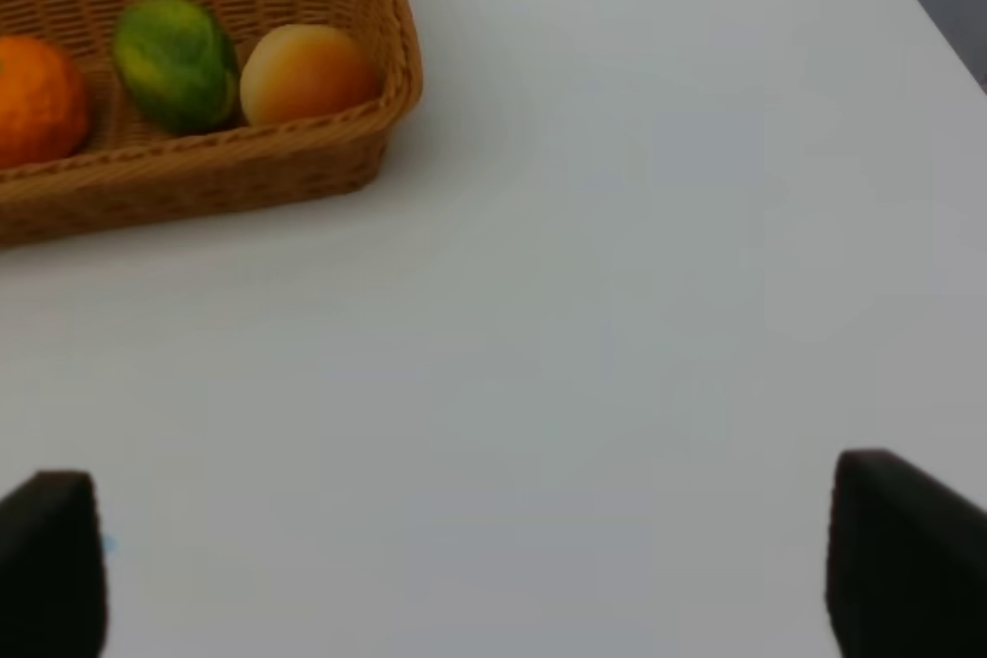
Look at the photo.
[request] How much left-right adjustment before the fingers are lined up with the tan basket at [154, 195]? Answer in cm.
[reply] 14.1 cm left
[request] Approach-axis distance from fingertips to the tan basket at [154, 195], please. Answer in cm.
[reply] about 39.9 cm
